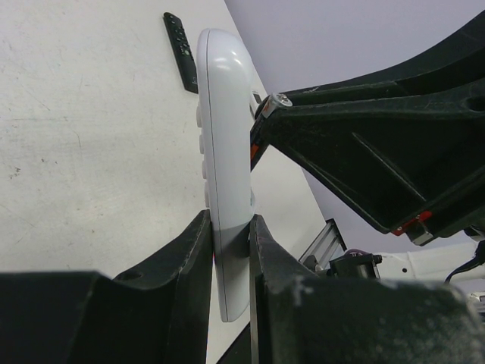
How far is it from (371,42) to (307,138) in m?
0.674

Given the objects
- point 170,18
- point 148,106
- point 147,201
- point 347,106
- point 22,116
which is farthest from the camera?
point 170,18

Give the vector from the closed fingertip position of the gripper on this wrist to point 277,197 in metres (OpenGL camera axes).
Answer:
(0.081, -0.008, -0.465)

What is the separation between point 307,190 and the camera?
2.485ft

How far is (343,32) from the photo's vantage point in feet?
2.261

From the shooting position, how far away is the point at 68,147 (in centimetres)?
29.7

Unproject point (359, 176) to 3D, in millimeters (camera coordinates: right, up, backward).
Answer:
(54, 4, -136)

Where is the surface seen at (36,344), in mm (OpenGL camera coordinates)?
(-21, -16, -30)

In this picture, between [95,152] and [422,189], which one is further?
[95,152]

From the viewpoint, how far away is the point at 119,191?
32.5 centimetres

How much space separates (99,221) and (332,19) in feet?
2.245

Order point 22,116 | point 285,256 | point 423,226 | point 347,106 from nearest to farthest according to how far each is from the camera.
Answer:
point 285,256
point 347,106
point 423,226
point 22,116

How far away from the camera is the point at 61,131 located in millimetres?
296

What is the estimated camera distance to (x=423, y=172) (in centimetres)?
13.3

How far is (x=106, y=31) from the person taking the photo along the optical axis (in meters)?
0.399

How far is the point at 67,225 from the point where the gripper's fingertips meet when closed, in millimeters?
195

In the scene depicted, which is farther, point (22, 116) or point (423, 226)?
point (22, 116)

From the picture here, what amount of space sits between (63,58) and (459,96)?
1.217 feet

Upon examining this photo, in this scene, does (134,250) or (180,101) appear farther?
(180,101)

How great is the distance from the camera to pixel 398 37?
63.9cm

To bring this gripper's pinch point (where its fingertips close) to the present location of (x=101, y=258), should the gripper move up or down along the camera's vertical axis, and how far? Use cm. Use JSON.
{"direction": "down", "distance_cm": 5.3}

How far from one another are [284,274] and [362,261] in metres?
0.436

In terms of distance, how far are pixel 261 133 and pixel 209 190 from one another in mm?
32

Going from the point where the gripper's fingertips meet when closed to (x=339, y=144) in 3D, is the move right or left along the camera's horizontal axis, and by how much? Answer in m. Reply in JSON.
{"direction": "right", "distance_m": 0.047}

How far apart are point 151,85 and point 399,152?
1.260ft

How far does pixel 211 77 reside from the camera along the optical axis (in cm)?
9.6

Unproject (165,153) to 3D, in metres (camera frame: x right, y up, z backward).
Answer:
(-0.102, 0.043, -0.404)
